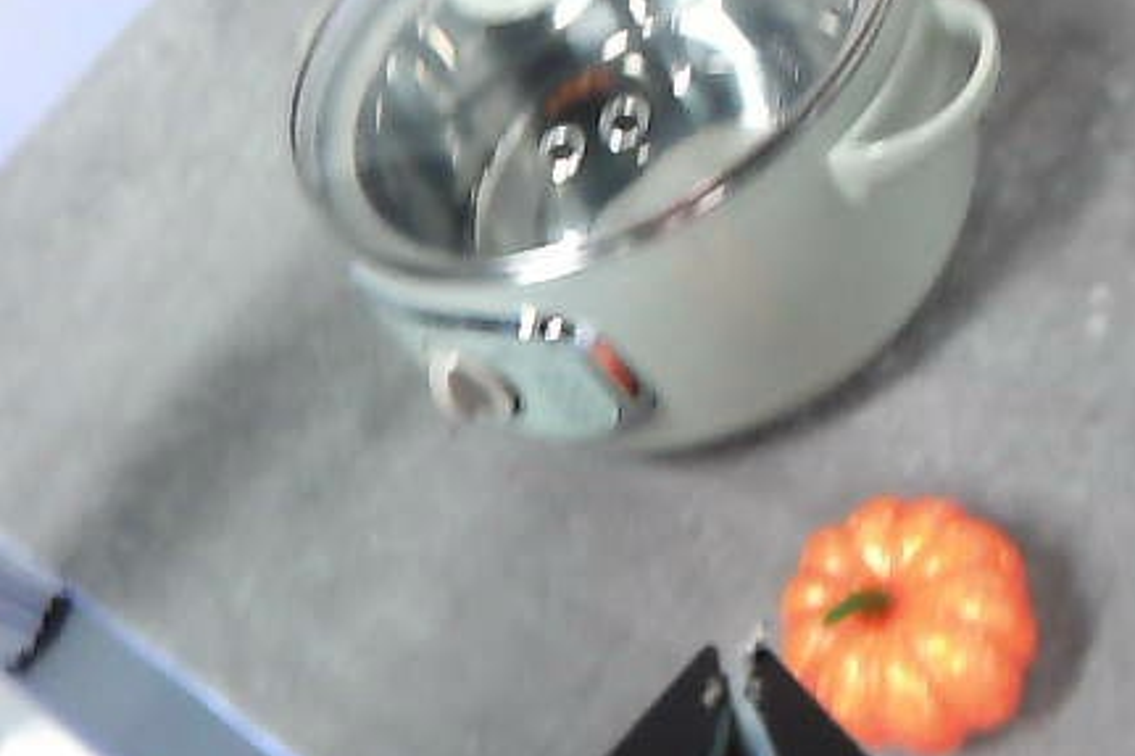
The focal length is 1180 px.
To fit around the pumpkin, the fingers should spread 0.080 m.
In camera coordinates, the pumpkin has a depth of 0.361 m.
